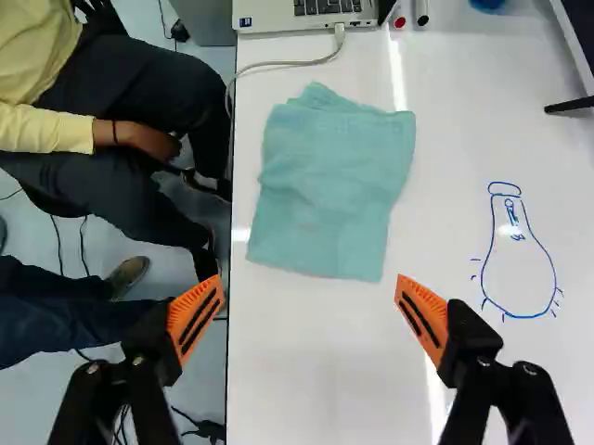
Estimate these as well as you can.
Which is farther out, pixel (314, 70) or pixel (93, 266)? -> pixel (93, 266)
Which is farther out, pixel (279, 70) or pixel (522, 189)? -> pixel (279, 70)
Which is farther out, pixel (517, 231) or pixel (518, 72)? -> pixel (518, 72)
